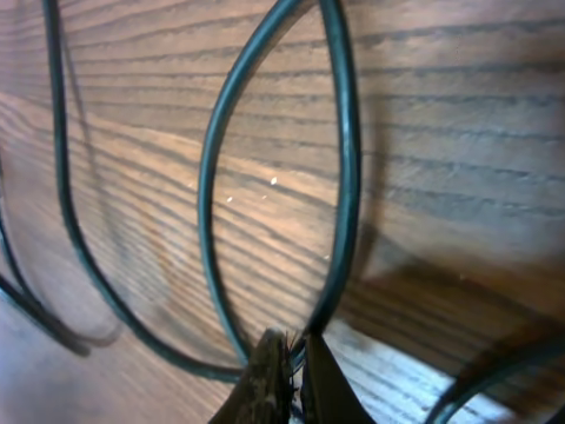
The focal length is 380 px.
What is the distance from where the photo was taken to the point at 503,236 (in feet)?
0.251

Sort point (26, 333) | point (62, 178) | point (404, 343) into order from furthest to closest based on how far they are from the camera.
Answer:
point (26, 333)
point (62, 178)
point (404, 343)

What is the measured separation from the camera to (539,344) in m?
0.076

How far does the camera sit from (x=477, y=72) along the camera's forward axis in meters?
0.074

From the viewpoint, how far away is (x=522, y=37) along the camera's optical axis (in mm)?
68

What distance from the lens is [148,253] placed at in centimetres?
15.8

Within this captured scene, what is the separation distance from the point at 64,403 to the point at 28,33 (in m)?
0.221

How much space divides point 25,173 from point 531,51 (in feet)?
0.792

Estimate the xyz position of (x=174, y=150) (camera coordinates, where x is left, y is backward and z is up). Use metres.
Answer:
(0.037, -0.135, 0.022)

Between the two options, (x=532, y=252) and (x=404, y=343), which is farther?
(x=404, y=343)

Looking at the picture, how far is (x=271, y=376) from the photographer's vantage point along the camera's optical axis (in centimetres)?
7.0

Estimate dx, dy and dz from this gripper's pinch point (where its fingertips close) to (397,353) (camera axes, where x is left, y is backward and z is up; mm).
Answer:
(-25, -2, -2)

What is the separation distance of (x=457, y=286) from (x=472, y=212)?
0.018 m

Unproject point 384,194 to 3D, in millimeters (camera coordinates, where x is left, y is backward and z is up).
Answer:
(-25, -91, 4)

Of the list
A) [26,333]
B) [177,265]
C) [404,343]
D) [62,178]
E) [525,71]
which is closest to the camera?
[525,71]

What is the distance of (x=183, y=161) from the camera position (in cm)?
13.4

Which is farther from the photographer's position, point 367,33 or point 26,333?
point 26,333

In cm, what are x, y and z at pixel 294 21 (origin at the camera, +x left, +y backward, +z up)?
(-0.3, -9.6, 4.8)

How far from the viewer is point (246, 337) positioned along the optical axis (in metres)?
0.131

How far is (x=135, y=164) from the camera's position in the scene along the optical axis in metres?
0.151

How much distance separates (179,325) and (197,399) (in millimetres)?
32

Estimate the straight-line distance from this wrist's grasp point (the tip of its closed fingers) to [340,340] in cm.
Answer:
1.7

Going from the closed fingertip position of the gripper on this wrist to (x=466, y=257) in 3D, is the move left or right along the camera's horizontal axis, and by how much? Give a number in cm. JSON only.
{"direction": "right", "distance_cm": 3.6}

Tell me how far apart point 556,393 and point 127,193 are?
0.152m

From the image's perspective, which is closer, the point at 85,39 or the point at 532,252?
the point at 532,252

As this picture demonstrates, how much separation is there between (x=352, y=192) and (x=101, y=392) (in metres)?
0.199

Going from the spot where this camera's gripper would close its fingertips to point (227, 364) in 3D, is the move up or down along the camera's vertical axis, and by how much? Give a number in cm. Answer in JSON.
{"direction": "down", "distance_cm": 2.1}
